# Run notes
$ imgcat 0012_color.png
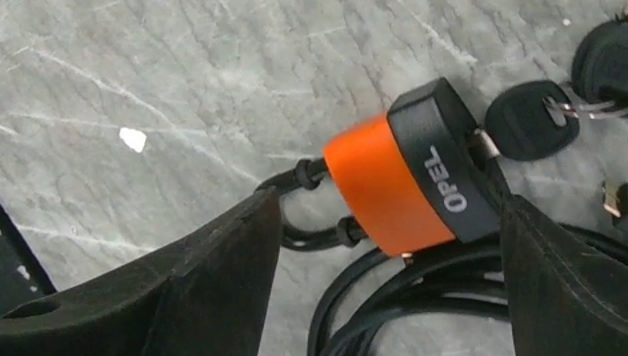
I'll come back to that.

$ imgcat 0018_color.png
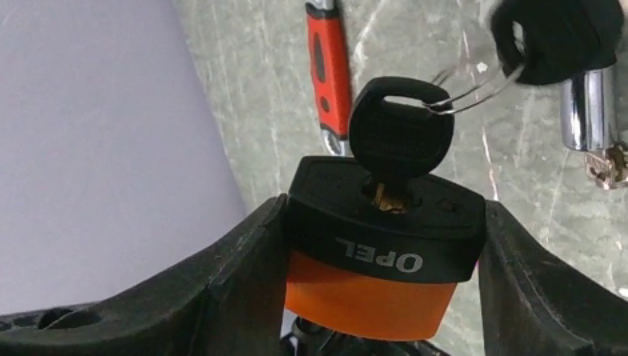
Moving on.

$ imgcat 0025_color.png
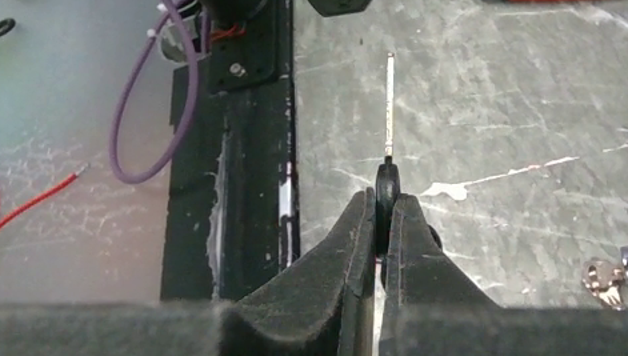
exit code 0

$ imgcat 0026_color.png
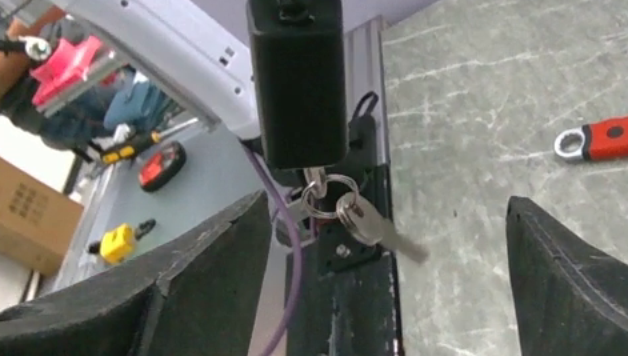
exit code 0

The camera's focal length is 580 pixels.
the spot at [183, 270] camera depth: 3.9 inches
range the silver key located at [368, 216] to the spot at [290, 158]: 18.6 inches
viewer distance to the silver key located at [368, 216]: 23.2 inches
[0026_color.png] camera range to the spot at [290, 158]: 4.9 inches
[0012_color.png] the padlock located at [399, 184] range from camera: 6.4 inches
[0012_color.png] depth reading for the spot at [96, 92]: 8.2 inches
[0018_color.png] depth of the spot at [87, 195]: 29.7 inches
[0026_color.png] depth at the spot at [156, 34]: 18.6 inches
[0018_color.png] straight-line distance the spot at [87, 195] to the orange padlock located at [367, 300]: 26.6 inches
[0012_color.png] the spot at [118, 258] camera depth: 9.7 inches
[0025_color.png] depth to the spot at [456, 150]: 16.9 inches
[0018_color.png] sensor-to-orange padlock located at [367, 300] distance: 5.6 inches
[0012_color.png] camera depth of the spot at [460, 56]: 6.4 inches
